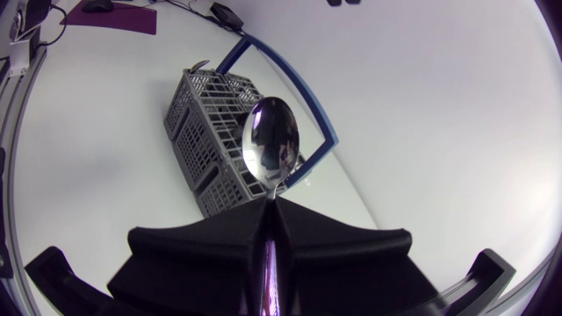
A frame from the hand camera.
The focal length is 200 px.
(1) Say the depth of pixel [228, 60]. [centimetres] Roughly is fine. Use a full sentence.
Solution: From where the picture was taken, pixel [228, 60] is about 30 cm away.
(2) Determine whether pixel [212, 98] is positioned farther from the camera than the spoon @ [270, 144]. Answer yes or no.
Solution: yes
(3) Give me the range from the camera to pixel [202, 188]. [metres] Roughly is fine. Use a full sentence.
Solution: Pixel [202, 188] is at a depth of 0.28 m.
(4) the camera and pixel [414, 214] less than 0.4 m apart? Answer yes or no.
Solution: no
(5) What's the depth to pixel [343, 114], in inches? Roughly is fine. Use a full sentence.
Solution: The range from the camera to pixel [343, 114] is 28 in.
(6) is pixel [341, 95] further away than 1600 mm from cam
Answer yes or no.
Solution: no
